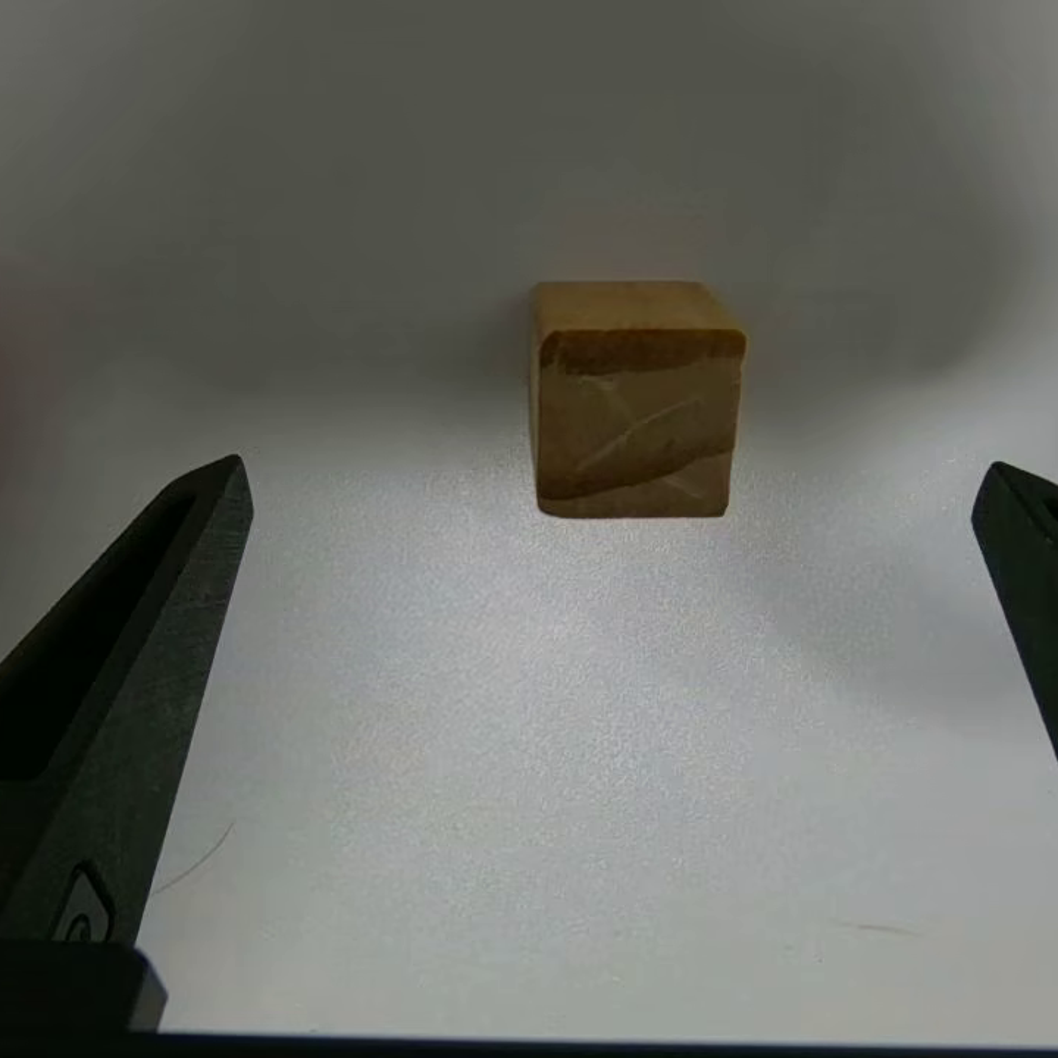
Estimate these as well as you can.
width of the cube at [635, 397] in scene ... 2.7 centimetres
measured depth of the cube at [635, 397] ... 12.0 centimetres
